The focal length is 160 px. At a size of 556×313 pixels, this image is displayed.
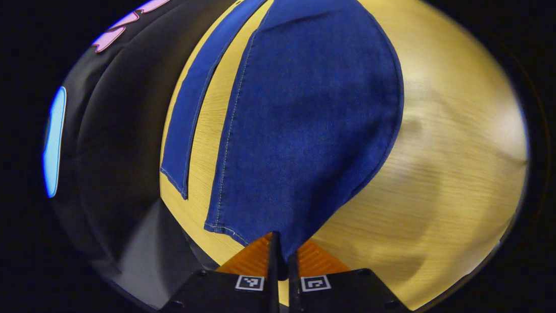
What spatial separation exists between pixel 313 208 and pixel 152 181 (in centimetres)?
52.4

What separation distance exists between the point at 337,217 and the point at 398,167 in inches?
2.58

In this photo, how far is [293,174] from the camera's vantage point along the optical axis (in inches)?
5.47

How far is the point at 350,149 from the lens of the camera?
0.111 metres

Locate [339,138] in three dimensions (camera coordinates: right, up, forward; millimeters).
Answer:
(47, 16, 116)

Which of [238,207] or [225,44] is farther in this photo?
[225,44]

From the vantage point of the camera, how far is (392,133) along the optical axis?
0.298ft

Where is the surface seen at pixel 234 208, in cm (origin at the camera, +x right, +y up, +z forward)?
(-5.3, -7.1, 18.3)

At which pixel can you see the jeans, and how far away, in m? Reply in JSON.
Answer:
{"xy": [306, 127], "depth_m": 0.134}

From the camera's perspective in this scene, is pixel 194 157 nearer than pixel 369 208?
No

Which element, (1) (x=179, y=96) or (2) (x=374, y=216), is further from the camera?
(1) (x=179, y=96)

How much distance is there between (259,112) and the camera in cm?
17.1

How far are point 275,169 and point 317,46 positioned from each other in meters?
0.151

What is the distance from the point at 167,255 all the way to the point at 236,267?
20.66 inches

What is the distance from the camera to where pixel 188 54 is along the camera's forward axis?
15.96 inches

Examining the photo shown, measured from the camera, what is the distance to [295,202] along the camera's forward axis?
0.136 m

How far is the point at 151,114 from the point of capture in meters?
0.369

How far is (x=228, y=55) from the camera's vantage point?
0.238 metres

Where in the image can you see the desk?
[448, 168]
